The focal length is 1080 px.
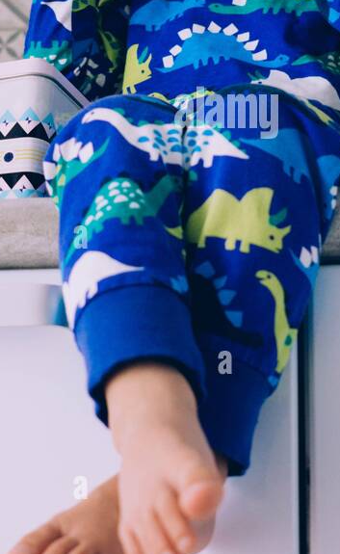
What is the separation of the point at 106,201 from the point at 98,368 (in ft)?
0.37

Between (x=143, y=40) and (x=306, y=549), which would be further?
(x=143, y=40)

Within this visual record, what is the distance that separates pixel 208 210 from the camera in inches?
28.4

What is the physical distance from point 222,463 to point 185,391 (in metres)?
0.06

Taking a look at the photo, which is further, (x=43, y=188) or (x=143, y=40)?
(x=143, y=40)

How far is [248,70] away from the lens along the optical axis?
1.00 meters

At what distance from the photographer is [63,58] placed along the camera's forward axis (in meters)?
1.12

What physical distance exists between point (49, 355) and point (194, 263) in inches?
4.9

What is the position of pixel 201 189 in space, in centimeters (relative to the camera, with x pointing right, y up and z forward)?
(2, 6, 73)

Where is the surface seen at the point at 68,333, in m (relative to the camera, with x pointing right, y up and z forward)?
(-0.07, -0.04, 0.75)

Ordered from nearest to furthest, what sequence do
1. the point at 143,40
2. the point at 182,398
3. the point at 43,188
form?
the point at 182,398
the point at 43,188
the point at 143,40

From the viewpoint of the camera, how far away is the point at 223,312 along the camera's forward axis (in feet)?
2.26

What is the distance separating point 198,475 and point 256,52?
55 cm

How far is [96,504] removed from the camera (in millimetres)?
662

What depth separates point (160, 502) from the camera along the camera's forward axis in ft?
1.99

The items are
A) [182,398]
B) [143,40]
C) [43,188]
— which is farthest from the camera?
[143,40]

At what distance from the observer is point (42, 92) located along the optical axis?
930 mm

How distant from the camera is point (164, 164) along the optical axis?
0.73 meters

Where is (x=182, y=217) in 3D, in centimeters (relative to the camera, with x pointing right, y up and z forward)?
(1, 4, 73)

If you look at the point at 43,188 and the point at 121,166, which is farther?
the point at 43,188

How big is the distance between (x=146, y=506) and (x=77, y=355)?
0.54ft

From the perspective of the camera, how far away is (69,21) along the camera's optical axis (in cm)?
112

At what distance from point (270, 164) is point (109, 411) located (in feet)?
0.65
